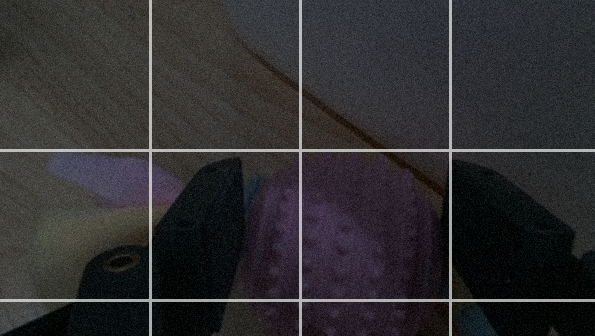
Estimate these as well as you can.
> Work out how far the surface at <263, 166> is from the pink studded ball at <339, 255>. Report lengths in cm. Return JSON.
{"answer_cm": 7.9}
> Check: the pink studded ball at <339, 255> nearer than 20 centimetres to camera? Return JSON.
{"answer": true}
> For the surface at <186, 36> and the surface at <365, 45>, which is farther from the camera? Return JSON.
{"answer": "surface at <186, 36>"}
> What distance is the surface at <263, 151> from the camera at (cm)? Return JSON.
{"answer_cm": 16.6}
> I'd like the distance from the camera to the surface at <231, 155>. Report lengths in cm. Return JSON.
{"answer_cm": 16.5}
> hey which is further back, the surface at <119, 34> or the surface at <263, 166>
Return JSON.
{"answer": "surface at <119, 34>"}
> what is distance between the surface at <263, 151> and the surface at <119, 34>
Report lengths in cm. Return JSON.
{"answer_cm": 9.9}
